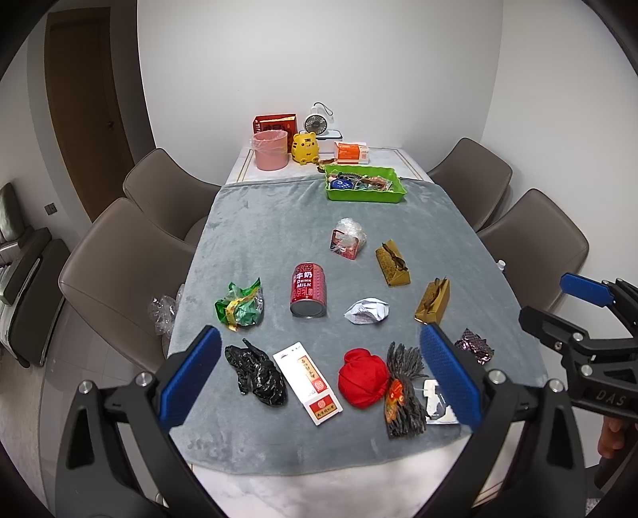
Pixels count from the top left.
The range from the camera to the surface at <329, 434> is 30.8 cm.
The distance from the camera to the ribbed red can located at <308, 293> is 42.3 cm.
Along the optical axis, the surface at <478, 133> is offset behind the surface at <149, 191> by 27.9 cm.
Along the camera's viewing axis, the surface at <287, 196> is 74.0 cm out.
